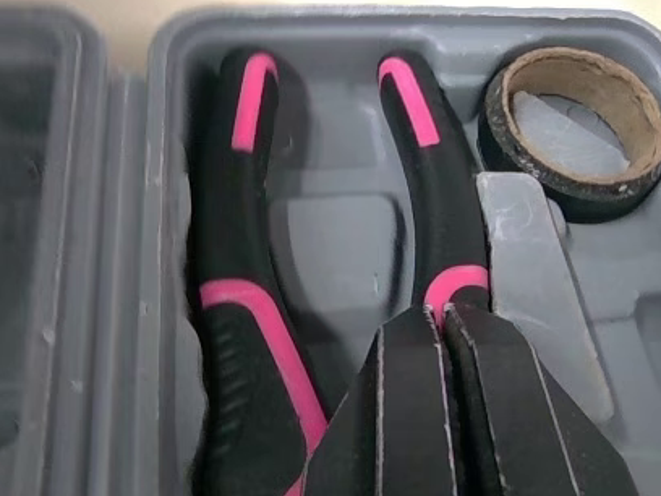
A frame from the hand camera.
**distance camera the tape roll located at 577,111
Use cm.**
14.3 cm.

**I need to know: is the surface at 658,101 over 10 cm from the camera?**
Yes.

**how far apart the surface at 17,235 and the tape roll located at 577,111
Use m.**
0.118 m.

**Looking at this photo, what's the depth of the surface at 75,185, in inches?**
4.3 in.

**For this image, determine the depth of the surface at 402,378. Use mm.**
73 mm.

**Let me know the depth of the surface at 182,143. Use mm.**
121 mm.

